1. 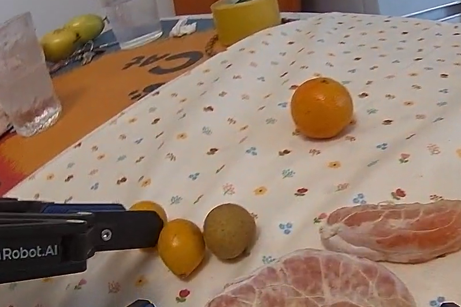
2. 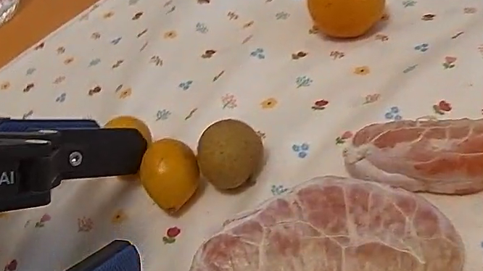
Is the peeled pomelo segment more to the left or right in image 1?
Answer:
right
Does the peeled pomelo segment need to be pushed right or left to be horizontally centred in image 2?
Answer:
left
